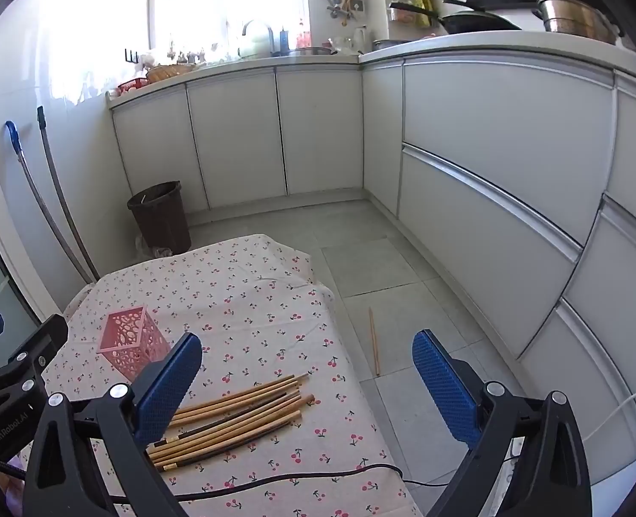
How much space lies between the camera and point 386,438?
0.45 meters

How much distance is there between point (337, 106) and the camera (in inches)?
42.53

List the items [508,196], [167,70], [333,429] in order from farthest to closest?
[167,70] > [508,196] > [333,429]

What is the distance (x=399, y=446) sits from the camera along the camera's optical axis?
435 millimetres

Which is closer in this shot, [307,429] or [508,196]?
[307,429]

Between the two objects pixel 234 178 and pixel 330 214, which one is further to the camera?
pixel 330 214

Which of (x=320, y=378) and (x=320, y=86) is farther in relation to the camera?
(x=320, y=86)

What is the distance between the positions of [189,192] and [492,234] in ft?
4.09

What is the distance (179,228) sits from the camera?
39.88 inches

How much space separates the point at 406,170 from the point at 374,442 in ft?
2.87

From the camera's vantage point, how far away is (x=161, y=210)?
2.957 feet

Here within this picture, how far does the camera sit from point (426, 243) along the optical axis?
0.87 metres

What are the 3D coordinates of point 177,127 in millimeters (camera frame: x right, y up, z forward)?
(-627, 597, 957)

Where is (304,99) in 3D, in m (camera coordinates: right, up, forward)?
(-0.053, 0.719, 1.031)

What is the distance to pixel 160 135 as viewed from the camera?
0.95 meters

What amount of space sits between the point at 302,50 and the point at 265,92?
361mm

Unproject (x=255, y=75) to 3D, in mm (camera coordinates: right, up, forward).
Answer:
(-264, 799, 918)

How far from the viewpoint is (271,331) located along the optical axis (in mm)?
398

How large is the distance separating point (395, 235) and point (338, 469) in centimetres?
100.2

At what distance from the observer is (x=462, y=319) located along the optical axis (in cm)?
70.7

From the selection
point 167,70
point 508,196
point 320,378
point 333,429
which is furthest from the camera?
point 167,70

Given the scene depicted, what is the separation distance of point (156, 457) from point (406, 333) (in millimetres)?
656

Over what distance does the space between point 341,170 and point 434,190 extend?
2.056 ft
